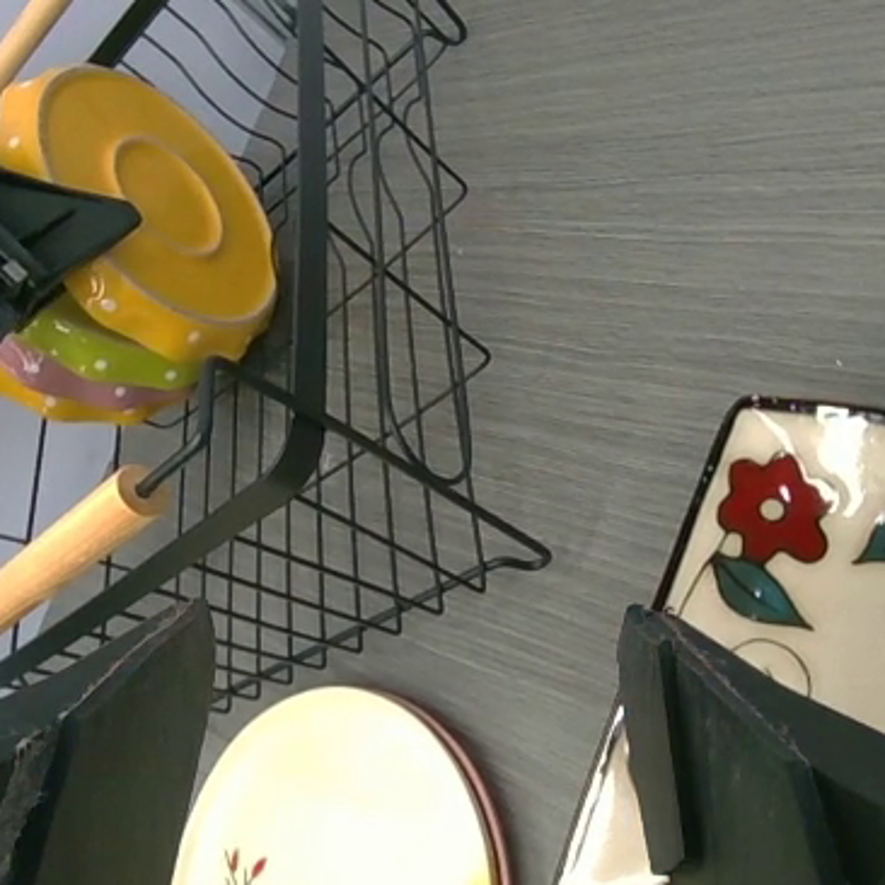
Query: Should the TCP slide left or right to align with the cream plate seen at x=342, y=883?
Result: left
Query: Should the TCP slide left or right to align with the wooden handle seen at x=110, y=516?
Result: left
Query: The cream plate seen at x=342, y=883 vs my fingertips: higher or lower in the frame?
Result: lower
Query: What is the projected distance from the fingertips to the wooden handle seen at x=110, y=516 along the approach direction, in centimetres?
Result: 10.0cm
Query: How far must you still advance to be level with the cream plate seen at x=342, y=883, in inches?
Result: 2.8in
